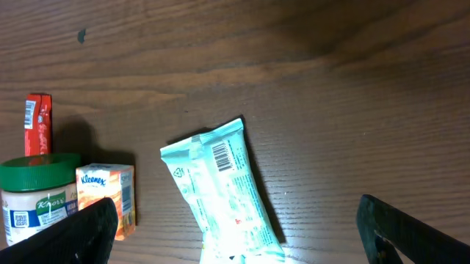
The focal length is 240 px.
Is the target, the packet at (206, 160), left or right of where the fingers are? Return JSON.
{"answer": "left"}

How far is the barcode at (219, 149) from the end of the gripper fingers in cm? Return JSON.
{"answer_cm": 12.2}

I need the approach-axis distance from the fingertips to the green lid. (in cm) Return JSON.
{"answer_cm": 11.4}

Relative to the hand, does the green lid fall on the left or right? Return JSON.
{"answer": "left"}

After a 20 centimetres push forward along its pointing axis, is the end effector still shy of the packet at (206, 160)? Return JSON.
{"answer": false}

